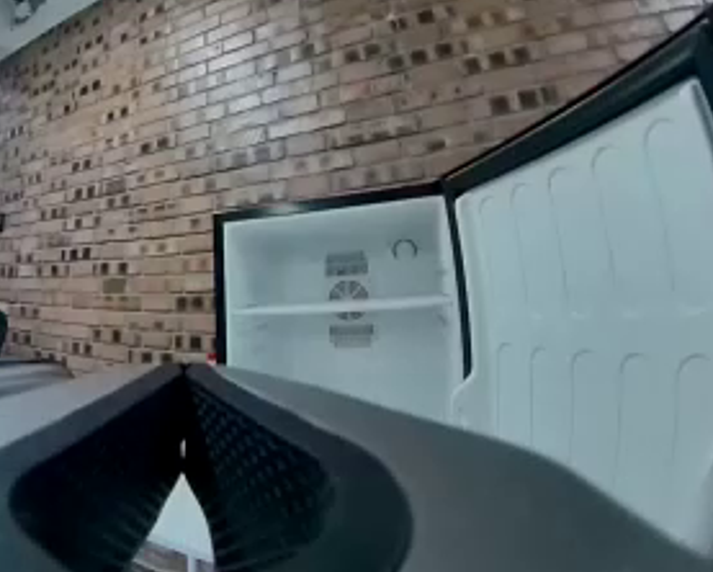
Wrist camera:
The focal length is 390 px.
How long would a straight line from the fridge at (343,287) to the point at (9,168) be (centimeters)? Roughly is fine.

170

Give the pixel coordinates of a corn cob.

Corn cob not visible

